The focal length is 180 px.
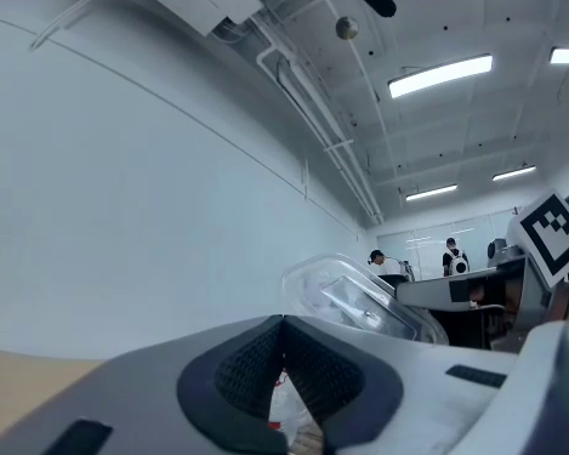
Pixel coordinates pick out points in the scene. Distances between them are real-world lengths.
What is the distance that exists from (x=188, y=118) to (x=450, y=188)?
15.823 feet

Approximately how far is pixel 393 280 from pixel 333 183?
2400 mm

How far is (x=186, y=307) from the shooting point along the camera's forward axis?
2.736 ft

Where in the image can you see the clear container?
[352, 295]

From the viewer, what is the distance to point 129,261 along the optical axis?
0.656 metres

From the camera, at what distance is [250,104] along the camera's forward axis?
161.0 centimetres

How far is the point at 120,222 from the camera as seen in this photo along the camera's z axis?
65.1 cm

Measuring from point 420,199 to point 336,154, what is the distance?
3.522m

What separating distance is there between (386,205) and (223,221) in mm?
4848

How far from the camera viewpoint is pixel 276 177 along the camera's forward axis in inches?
68.93

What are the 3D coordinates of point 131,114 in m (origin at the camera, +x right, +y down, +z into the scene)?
(-0.806, -0.598, 0.709)

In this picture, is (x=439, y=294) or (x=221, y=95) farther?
(x=221, y=95)

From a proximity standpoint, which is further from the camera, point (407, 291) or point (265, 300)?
point (265, 300)

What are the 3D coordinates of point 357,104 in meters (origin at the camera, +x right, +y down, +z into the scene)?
(1.182, -1.985, 2.542)

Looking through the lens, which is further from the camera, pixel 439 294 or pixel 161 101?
pixel 161 101

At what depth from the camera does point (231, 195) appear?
4.055 feet

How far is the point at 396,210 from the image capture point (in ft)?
14.944

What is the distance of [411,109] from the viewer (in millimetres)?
2453
